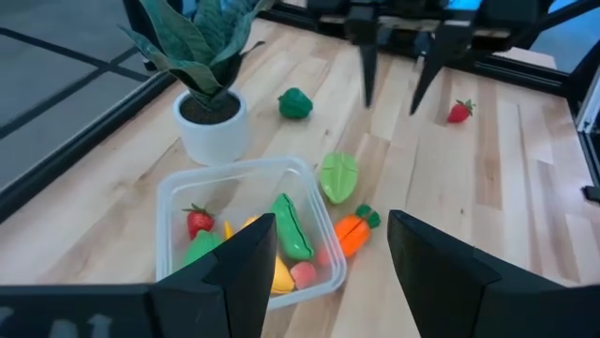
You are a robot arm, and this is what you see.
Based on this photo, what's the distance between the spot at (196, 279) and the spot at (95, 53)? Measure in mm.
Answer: 2649 mm
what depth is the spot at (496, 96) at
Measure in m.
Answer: 0.617 m
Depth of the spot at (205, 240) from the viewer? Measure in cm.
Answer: 32.2 cm
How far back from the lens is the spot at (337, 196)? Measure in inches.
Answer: 15.5 in
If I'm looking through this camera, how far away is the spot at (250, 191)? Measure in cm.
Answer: 41.5 cm
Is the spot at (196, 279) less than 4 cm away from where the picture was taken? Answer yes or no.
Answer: No
